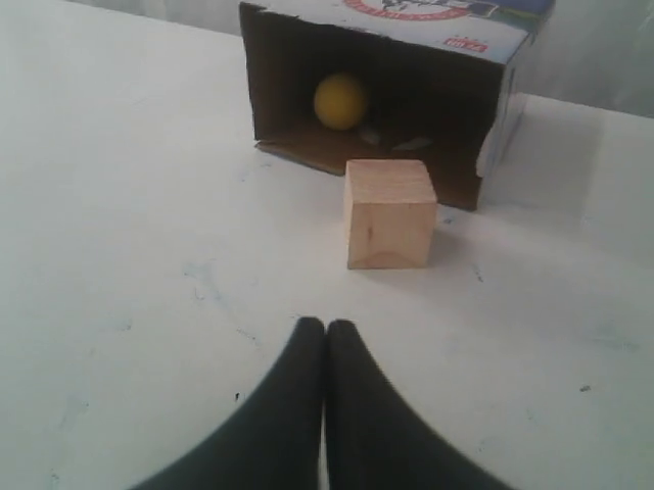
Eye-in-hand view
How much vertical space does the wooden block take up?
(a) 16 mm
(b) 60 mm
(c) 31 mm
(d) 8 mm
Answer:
(b)
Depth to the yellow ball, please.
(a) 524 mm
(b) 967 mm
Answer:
(a)
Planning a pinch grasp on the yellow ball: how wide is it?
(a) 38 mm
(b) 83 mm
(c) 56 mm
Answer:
(c)
